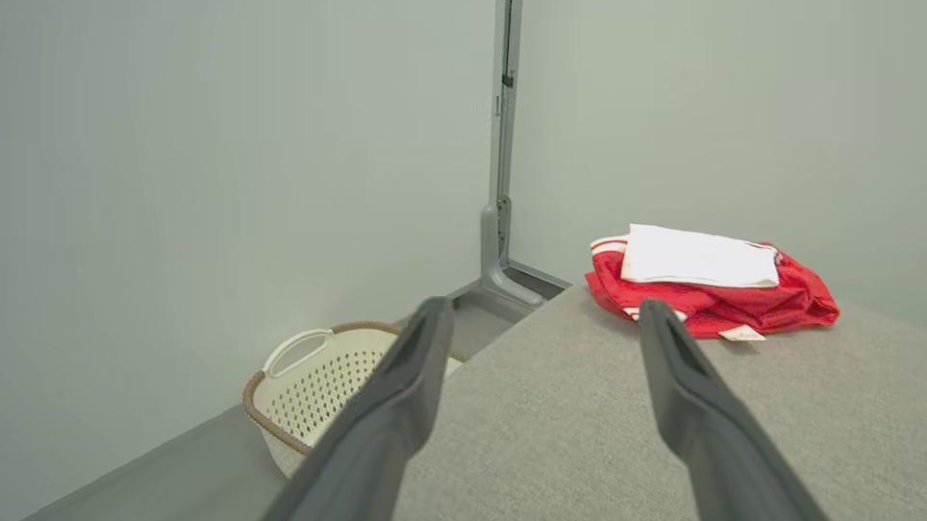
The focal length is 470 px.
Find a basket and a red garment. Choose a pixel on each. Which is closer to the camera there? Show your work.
Basket: at (297, 393), depth ≈ 68.5 cm
Red garment: at (789, 307), depth ≈ 40.6 cm
Depths: 40.6 < 68.5
Answer: red garment
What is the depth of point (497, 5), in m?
0.82
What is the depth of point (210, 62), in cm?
49.2
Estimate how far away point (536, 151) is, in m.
1.01
